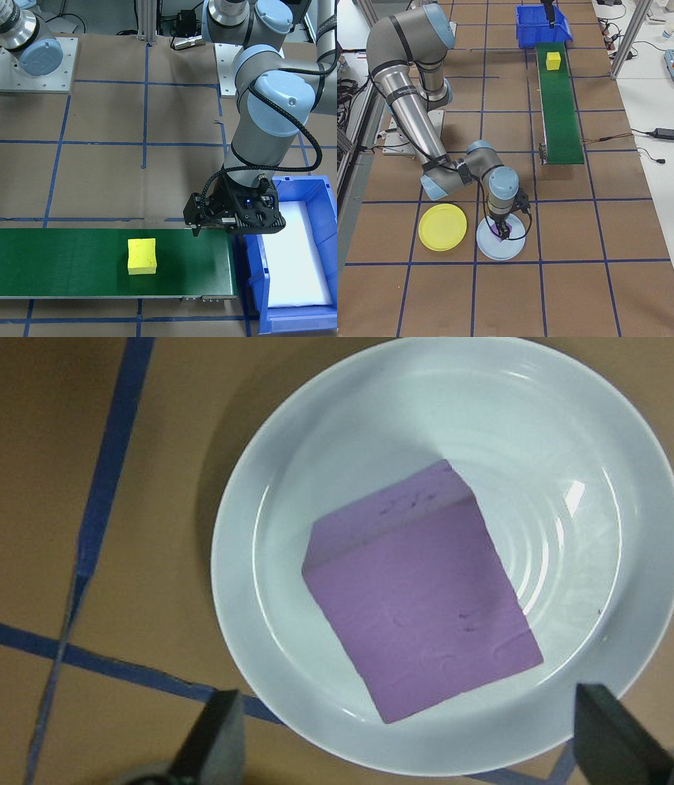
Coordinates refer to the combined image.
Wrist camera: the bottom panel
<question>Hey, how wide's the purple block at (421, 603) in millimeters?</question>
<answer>59</answer>
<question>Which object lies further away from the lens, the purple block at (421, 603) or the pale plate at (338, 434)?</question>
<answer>pale plate</answer>
